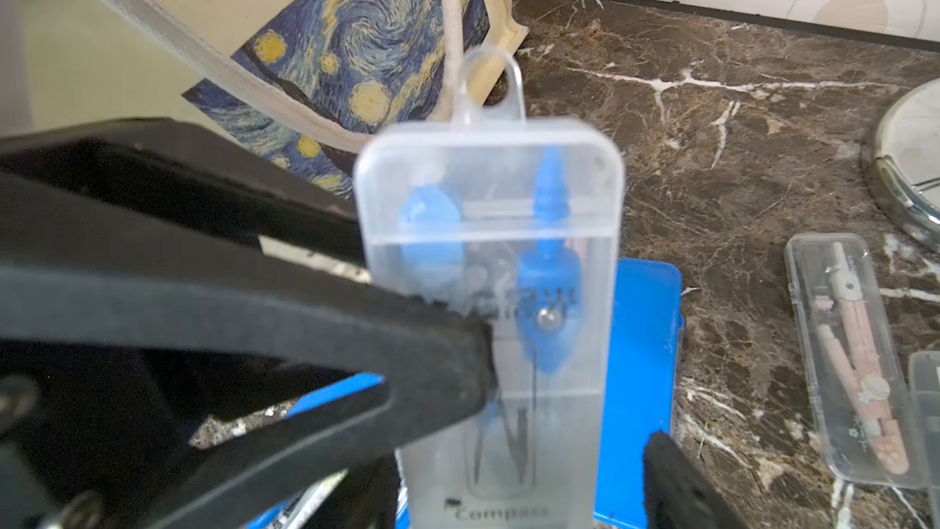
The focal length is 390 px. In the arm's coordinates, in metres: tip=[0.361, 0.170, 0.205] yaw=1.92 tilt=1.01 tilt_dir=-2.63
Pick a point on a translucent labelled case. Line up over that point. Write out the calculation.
Translucent labelled case: pixel (854, 377)
Going straight down, the gripper lands at: (591, 470)
Error right in the image ~ 0.158 m
Error up in the image ~ 0.045 m
Image right, in the arm's axes = (cos(yaw), sin(yaw)) = (cos(1.92), sin(1.92)) = (-0.342, 0.940)
Image up, in the arm's axes = (-sin(yaw), cos(yaw)) = (-0.940, -0.342)
Move = error right * image right + error up * image up = 0.158 * (-0.342, 0.940) + 0.045 * (-0.940, -0.342) = (-0.096, 0.133) m
Target = tip + move = (0.361, 0.170) + (-0.096, 0.133) = (0.265, 0.303) m
Distance to move = sqrt((-0.096)**2 + 0.133**2) = 0.164 m
Lined up to begin with (within 0.02 m)? 0.164 >= 0.02, so no
